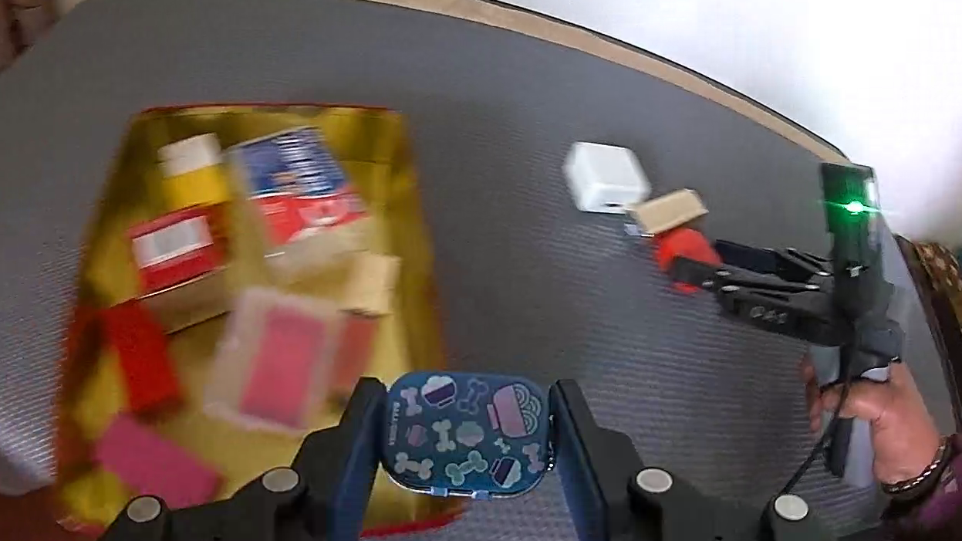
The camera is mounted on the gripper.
Prompt: The white charger located at [605, 177]: how wide? (in m)
Response: Roughly 0.063 m

Prompt: Would a 0.06 m slot accommodate the blue patterned case located at [459, 435] widthwise? True or false?
Response: True

Prompt: Work out which of the blue patterned case located at [459, 435] and the pink block located at [155, 466] is closer to the camera.
Response: The blue patterned case

